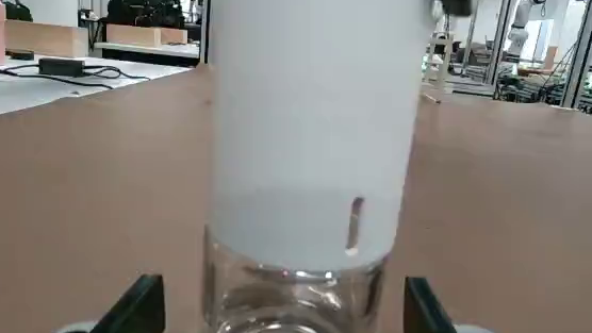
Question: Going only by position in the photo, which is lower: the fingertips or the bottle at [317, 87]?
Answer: the fingertips

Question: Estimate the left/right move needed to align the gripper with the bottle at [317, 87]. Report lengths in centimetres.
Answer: 1.1 cm right

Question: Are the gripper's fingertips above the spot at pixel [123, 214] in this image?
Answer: no

